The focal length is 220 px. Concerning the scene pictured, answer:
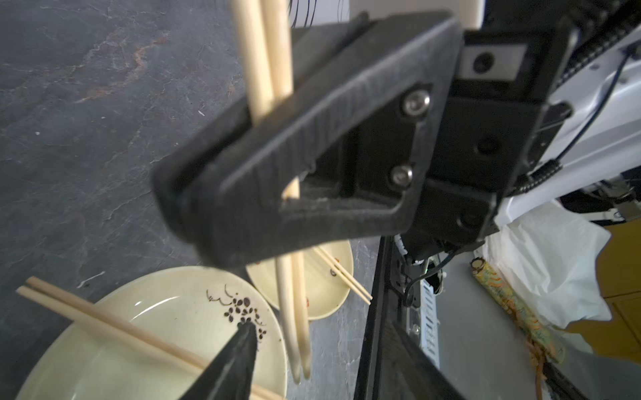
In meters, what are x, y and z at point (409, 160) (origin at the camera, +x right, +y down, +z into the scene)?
(0.028, -0.012, 0.069)

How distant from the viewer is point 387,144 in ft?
0.233

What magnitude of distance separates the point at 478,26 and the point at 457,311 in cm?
47.0

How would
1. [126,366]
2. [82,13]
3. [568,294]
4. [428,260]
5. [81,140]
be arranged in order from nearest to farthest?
[126,366]
[81,140]
[82,13]
[428,260]
[568,294]

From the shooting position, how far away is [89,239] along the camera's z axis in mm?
167

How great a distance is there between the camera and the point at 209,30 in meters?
0.383

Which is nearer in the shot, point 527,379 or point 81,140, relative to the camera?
point 81,140

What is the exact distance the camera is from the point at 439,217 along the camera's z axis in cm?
8.6

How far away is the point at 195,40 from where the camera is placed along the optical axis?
0.349m

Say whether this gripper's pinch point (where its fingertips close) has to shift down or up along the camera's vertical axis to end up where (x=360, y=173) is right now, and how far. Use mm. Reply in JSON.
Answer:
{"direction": "up", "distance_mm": 60}

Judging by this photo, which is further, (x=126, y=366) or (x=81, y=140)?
(x=81, y=140)

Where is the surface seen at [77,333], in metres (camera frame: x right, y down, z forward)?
(-0.140, 0.071, 0.130)

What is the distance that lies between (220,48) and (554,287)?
829mm

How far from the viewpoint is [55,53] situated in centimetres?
21.5

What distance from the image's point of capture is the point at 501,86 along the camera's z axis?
0.073 m

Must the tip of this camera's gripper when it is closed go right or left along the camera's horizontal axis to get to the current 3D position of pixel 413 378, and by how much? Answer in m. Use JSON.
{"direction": "right", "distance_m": 0.027}

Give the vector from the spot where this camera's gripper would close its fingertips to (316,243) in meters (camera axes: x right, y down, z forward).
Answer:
(-0.001, -0.041, -0.040)

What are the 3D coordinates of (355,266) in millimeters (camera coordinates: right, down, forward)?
(53, 86, 320)

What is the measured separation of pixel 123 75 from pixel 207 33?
0.189 metres

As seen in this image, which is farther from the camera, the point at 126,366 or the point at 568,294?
the point at 568,294

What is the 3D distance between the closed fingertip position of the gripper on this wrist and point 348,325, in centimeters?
19.5

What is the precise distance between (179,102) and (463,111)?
1.010 ft

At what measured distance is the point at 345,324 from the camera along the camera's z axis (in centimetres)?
26.5

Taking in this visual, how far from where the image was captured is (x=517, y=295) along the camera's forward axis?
54.0cm

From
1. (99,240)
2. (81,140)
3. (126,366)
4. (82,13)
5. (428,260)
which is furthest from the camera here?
(428,260)

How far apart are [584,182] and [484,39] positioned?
0.299 meters

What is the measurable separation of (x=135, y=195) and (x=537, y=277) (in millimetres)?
770
